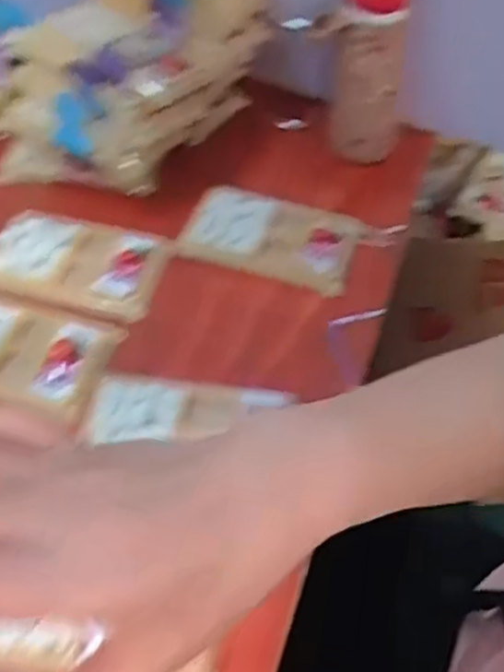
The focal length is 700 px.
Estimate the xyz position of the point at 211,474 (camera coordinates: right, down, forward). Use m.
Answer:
(-0.015, 0.051, 0.258)

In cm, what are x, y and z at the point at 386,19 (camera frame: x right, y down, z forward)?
(10.3, -24.2, 53.2)

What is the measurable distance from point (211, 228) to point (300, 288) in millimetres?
94

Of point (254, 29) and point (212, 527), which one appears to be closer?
point (212, 527)

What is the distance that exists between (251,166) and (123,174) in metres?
0.120

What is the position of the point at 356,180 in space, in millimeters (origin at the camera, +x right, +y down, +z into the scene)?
(96, -143, 640)

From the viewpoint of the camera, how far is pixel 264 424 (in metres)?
0.291

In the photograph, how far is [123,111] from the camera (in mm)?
545

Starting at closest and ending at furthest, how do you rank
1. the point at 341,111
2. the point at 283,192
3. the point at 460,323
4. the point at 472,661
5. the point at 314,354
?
the point at 472,661 < the point at 314,354 < the point at 341,111 < the point at 283,192 < the point at 460,323

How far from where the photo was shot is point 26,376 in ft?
1.610

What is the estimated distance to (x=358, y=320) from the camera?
52.9 cm

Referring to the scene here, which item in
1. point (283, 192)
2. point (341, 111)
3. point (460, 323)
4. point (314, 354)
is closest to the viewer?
point (314, 354)

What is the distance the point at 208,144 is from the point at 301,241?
0.447 feet

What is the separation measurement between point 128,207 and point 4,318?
15.1cm

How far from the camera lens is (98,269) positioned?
55.5 centimetres

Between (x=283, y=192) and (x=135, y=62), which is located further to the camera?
(x=283, y=192)

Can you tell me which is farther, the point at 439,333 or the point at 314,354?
the point at 439,333

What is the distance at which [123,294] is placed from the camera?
532mm

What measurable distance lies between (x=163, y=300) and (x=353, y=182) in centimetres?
22.4

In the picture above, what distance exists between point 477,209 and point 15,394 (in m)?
0.516

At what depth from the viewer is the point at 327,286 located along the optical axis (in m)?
0.543

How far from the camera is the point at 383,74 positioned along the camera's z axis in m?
0.569

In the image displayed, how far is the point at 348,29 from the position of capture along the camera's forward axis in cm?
54.2
